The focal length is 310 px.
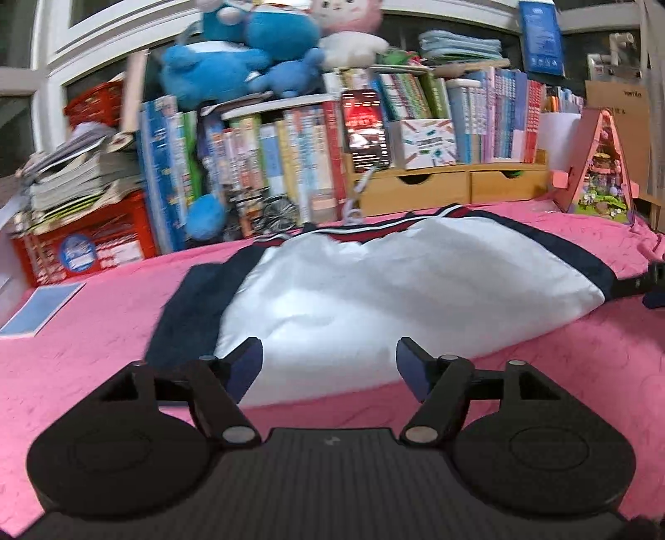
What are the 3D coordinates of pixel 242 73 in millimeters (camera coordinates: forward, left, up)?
(451, 159, 345)

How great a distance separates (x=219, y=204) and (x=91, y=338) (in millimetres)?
296

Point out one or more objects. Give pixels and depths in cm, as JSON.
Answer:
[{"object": "pink-and-white plush", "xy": [349, 25], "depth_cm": 49.0}, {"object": "red crate", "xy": [87, 245], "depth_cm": 44.5}]

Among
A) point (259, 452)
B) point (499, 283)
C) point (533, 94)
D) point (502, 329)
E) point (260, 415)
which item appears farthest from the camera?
point (533, 94)

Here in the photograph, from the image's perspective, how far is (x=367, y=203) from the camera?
1.797 ft

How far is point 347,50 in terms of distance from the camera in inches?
19.65

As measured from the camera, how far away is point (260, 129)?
1.669 ft

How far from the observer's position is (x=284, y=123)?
1.686 feet

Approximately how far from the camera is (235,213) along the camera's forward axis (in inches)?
20.88

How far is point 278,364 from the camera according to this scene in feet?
0.688

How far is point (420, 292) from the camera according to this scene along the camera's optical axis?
0.274 m

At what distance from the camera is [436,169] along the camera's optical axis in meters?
0.550

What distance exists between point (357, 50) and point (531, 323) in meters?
0.562

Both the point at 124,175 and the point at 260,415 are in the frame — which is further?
the point at 124,175

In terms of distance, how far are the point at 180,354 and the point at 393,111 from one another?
1.885ft

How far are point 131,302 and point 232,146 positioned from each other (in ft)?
1.028

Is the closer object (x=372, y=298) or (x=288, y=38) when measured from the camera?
(x=372, y=298)

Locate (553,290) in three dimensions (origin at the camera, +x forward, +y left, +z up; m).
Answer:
(0.253, -0.222, -0.022)
